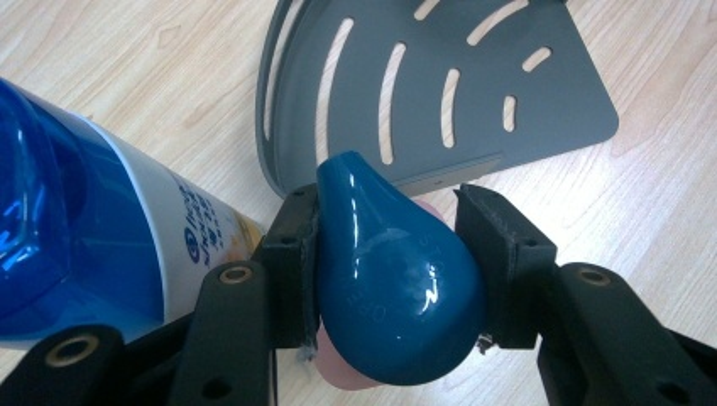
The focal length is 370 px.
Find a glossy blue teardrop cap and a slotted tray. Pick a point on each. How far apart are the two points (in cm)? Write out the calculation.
Glossy blue teardrop cap: pixel (401, 291), depth ≈ 8.0 cm
Slotted tray: pixel (563, 114), depth ≈ 23.4 cm
Offset in the image plane ≈ 14.5 cm
Depth offset = 23.4 − 8.0 = 15.4 cm
Straight-line distance = √(offset in the image plane² + depth offset²) = √(14.5² + 15.4²) = 21.2 cm
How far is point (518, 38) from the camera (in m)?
0.246
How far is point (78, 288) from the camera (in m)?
0.066
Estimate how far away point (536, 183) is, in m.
0.227
